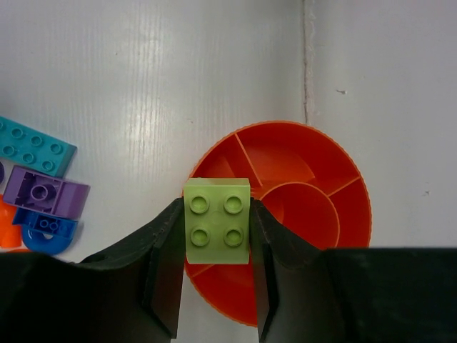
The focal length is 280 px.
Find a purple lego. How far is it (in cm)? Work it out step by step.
Pixel: (33, 191)
Edges: (40, 211), (50, 176)
Apparent size = sqrt((50 - 40)^2 + (211 - 176)^2) = 36 px
True size ≈ 3.1 cm
Depth = focal length * true size / apparent size = 280 * 3.1 / 36 = 24.1 cm
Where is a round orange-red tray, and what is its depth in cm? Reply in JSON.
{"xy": [316, 191], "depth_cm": 18.1}
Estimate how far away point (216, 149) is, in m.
0.197
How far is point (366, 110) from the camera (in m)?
0.315
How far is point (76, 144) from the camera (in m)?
0.261
